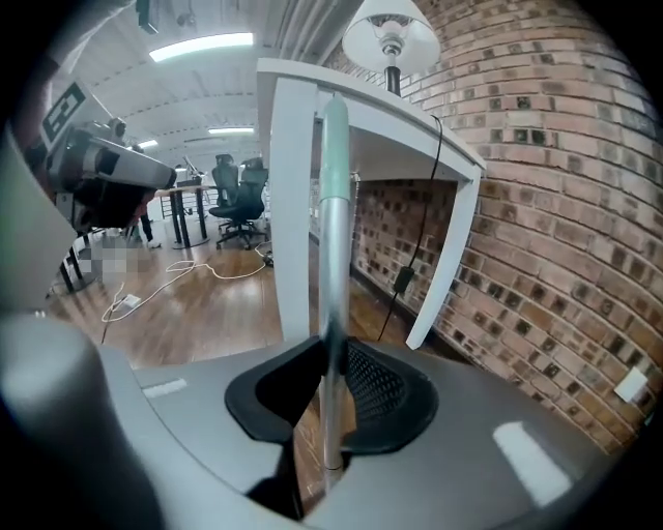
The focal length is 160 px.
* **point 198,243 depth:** 168.7 centimeters
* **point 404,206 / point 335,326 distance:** 73.2 centimeters
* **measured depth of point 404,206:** 67.9 centimeters
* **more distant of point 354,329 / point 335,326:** Point 354,329
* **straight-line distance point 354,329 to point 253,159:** 229.4 centimeters
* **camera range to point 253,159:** 174.2 centimeters
